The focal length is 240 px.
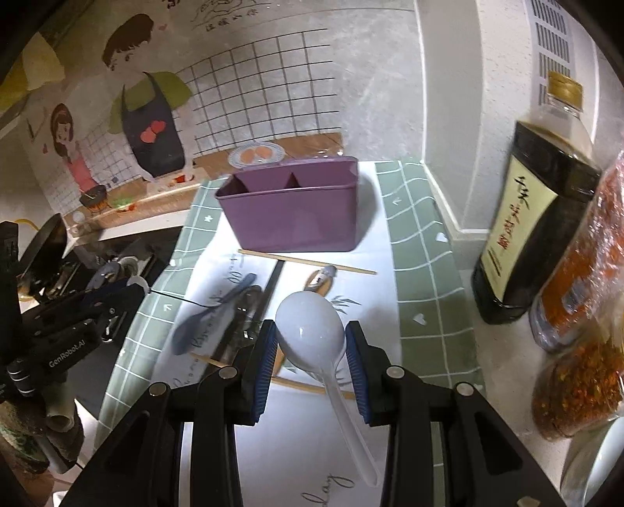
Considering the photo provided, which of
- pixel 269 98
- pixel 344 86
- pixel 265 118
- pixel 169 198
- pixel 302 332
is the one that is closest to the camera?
pixel 302 332

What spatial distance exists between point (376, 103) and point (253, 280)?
340 millimetres

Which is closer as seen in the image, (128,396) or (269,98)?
(128,396)

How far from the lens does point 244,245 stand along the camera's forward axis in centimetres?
34.6

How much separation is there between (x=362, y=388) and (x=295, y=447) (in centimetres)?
16.1

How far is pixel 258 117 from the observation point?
14.06 inches

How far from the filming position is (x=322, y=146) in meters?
0.389

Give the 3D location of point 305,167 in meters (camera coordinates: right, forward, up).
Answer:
(-0.009, 0.322, 0.138)

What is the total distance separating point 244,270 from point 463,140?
13.26 inches

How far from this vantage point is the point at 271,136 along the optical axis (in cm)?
38.4

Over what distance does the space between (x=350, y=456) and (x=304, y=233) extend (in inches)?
10.45

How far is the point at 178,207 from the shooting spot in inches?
20.13

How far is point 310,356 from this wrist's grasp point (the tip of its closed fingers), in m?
0.020

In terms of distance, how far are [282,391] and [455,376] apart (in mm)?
174

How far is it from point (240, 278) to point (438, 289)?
0.860ft

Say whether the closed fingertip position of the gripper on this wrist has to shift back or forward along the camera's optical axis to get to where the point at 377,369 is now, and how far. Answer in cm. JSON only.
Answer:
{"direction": "back", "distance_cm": 4.9}

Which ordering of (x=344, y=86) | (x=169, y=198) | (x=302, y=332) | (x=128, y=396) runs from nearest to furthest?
(x=302, y=332), (x=128, y=396), (x=344, y=86), (x=169, y=198)

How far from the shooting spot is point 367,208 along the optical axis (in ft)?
1.237

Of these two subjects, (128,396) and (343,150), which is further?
(343,150)

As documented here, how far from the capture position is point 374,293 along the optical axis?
0.916ft

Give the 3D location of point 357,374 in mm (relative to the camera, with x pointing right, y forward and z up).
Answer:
(18, 87, -43)

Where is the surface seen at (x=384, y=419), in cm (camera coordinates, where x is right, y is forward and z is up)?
(2.4, 6.3, -5.0)

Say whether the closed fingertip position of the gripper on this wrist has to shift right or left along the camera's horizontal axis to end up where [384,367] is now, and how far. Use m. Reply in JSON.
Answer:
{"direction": "right", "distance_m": 0.026}

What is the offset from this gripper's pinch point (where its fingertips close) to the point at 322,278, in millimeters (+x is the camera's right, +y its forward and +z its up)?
(13, 167, 20)

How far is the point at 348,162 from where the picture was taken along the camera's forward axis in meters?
0.304

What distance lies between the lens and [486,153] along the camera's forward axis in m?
0.174

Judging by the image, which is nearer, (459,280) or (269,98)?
(459,280)
